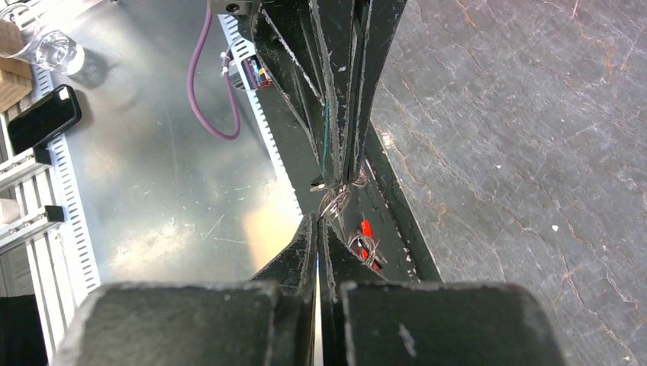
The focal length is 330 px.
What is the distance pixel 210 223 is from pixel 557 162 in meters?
0.48

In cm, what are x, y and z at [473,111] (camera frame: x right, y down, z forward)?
(20.2, -9.6, 43.7)

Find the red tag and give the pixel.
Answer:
(365,230)

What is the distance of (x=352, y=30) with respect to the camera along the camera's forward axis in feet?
0.37

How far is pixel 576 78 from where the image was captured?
41.5 cm

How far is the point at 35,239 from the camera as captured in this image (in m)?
0.56

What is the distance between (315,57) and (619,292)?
46.1 cm

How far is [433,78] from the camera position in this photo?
1.489 feet

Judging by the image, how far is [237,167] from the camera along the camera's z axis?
49.7cm

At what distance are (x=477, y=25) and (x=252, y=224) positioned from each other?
42.1 centimetres

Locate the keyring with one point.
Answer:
(336,201)

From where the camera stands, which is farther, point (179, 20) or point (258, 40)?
point (179, 20)

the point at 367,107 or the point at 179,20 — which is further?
the point at 179,20

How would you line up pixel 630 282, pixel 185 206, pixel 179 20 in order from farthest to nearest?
1. pixel 179 20
2. pixel 185 206
3. pixel 630 282

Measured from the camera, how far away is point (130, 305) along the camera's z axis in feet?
0.11

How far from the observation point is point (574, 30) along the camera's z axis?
422 millimetres

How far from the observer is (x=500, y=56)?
43.8 cm

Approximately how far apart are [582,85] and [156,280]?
0.65 m

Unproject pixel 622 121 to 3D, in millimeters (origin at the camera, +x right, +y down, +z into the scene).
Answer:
(368, -76, 398)
